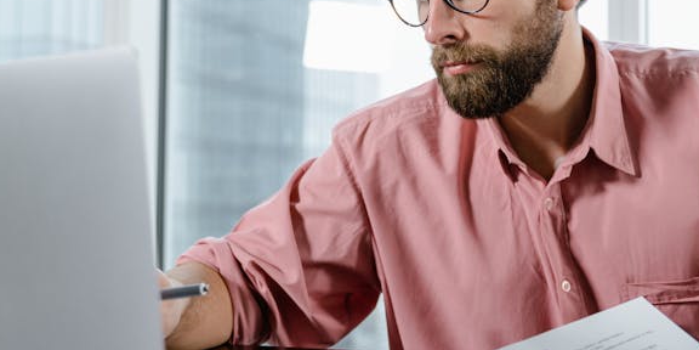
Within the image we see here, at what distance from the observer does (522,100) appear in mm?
1324

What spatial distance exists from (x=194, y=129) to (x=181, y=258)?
56.9 inches

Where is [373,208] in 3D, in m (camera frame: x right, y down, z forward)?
(0.03, 0.05, 1.34)

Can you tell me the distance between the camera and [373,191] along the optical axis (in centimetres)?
135

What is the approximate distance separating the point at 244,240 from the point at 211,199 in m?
1.39

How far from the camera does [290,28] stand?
2.53 meters

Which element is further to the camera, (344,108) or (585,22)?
(344,108)

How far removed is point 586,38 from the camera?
1.43m

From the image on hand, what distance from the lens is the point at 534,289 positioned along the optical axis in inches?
49.2

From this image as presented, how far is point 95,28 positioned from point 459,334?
1.77m

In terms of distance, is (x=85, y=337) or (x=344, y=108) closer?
(x=85, y=337)

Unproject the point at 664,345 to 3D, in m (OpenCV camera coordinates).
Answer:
(0.26, 0.14, 0.77)

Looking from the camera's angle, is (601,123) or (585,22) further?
(585,22)

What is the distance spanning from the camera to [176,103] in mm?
2689

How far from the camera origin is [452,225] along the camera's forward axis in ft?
4.27

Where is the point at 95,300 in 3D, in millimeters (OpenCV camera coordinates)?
(-146, 72, 566)

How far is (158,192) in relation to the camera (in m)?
2.64

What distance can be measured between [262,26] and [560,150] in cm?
138

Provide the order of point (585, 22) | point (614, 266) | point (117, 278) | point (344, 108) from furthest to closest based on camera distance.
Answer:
point (344, 108)
point (585, 22)
point (614, 266)
point (117, 278)

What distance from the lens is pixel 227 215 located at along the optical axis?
2.65m

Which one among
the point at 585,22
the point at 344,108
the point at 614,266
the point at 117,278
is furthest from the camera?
the point at 344,108

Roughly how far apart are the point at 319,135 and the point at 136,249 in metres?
1.96

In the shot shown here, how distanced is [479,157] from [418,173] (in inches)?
3.6
